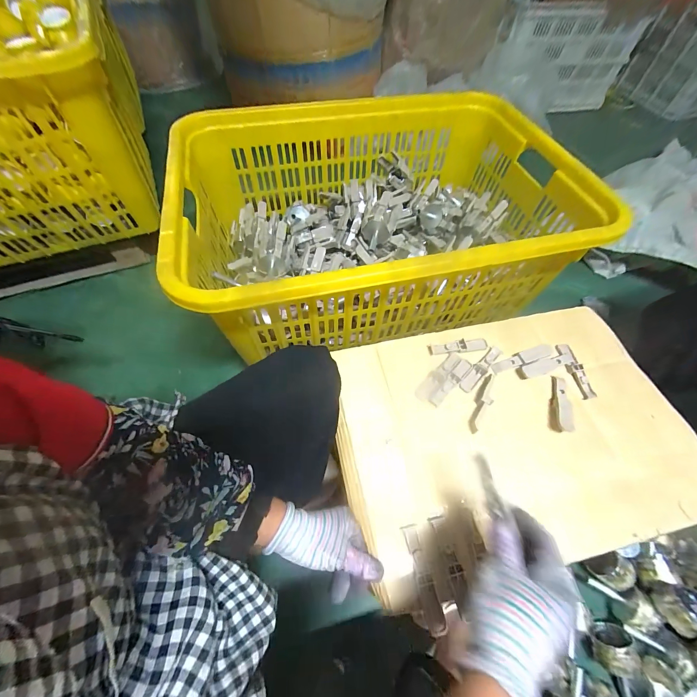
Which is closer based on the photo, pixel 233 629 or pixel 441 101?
pixel 233 629

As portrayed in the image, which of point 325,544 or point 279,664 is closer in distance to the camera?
point 325,544

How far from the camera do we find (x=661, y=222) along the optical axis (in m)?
1.017

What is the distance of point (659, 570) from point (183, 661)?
77.1 centimetres

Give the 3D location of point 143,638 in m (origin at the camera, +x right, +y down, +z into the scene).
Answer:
(-0.169, 0.239, 0.252)

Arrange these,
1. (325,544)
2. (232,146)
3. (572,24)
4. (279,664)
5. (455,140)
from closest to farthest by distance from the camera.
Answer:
(325,544), (279,664), (232,146), (455,140), (572,24)

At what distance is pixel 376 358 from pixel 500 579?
30.7cm

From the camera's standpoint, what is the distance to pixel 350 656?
1.691ft

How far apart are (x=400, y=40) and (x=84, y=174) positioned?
1.298 m

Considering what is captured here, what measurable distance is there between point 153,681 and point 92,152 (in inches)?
35.11

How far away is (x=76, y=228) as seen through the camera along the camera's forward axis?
0.749 m

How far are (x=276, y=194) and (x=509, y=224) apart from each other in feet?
2.077

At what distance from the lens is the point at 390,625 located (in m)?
0.534

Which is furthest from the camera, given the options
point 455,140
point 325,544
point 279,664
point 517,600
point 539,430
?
point 455,140

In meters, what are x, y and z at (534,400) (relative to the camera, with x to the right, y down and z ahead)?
(0.283, 0.079, 0.465)

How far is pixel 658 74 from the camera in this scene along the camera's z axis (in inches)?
61.61

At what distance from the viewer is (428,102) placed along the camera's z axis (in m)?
0.756

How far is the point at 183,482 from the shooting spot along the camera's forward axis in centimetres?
29.5

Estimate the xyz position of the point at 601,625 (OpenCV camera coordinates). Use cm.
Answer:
(44.4, 48.6, 53.6)

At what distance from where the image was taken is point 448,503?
1.284 feet

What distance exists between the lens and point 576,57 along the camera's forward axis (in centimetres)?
138.7

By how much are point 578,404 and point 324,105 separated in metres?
0.819

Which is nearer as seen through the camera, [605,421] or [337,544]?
[337,544]
